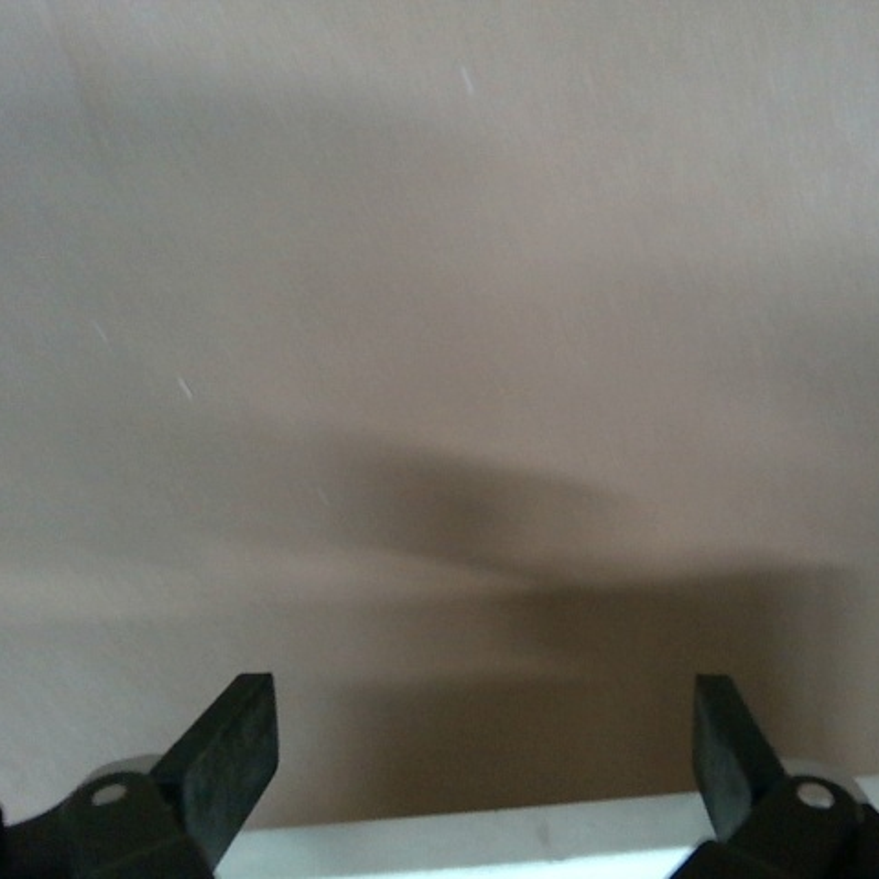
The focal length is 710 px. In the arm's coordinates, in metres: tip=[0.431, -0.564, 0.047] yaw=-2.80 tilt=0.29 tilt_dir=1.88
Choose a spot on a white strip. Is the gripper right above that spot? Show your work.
White strip: at (488, 834)
Where the gripper would land: (496, 585)
Error right in the image ≈ 0.001 m
Error up in the image ≈ -0.022 m
Image right, in the arm's axes = (cos(yaw), sin(yaw)) = (cos(-2.80), sin(-2.80)) = (-0.942, -0.335)
Image up, in the arm's axes = (-sin(yaw), cos(yaw)) = (0.335, -0.942)
Move = error right × image right + error up × image up = 0.001 × (-0.942, -0.335) + (-0.022) × (0.335, -0.942) = (-0.008, 0.020) m
Goal = tip + move = (0.431, -0.564) + (-0.008, 0.020) = (0.423, -0.544) m
Length of the move = √((-0.008)² + 0.020²) = 0.022 m
Lined up (within 0.02 m)? 0.022 ≥ 0.02, so no
